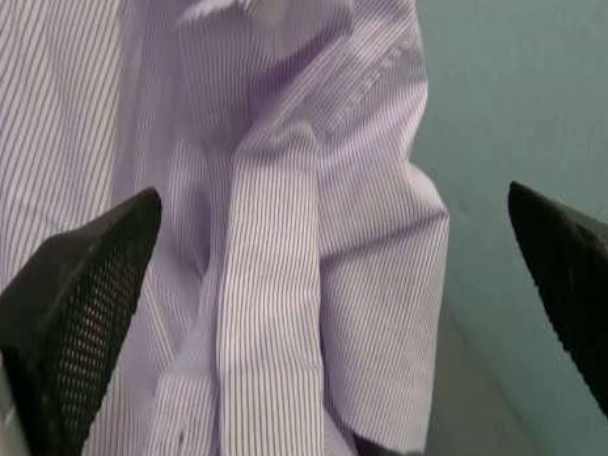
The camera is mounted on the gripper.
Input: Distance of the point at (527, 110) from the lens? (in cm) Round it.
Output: around 42 cm
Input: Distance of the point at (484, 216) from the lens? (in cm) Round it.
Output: around 46 cm
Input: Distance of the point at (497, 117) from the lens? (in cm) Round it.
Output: around 44 cm
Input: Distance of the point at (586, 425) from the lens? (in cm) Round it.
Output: around 44 cm
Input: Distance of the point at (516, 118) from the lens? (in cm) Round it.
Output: around 43 cm
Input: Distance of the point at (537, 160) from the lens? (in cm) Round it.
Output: around 42 cm
